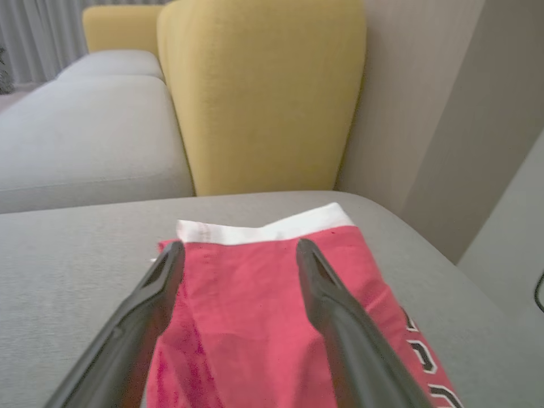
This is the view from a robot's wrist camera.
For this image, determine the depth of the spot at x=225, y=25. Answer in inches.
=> 16.9
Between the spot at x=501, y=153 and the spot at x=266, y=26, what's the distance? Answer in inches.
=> 17.7
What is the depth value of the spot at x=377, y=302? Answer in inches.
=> 7.2
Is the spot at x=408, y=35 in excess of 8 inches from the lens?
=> yes
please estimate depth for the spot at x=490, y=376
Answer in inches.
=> 9.3
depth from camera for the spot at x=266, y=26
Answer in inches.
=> 17.1
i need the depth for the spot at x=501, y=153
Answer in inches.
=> 20.8
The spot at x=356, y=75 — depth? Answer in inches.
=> 20.6
